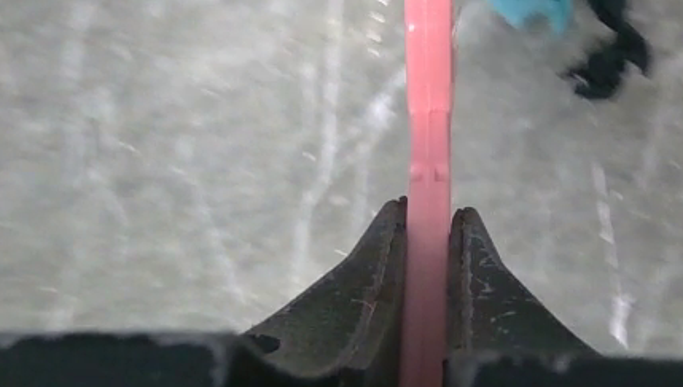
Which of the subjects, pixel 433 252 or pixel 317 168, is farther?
pixel 317 168

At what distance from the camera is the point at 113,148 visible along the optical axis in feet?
1.336

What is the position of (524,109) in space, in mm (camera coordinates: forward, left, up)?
(363, -100, 46)

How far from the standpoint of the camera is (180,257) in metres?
0.415

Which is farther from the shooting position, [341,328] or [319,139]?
[319,139]

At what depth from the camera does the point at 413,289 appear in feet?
0.333

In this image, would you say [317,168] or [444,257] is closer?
[444,257]

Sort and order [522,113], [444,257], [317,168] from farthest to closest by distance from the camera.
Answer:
[317,168] → [522,113] → [444,257]

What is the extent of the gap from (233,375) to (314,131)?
350 millimetres

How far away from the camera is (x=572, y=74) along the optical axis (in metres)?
0.348

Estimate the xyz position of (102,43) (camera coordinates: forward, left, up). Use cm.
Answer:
(39.6, 12.7, 8.2)

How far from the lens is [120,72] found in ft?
1.303

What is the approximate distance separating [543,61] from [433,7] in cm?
23.4

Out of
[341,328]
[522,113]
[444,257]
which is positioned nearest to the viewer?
[341,328]

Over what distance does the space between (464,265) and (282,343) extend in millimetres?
37

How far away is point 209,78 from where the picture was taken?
1.277 ft

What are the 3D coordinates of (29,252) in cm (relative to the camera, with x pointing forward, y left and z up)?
(42.9, 17.3, -3.2)

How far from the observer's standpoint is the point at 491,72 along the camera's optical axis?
0.362m

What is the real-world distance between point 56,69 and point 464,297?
362 mm

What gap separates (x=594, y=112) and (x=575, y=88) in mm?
18

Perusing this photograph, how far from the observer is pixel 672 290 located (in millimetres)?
369

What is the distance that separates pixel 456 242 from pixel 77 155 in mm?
338

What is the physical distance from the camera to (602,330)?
15.01 inches
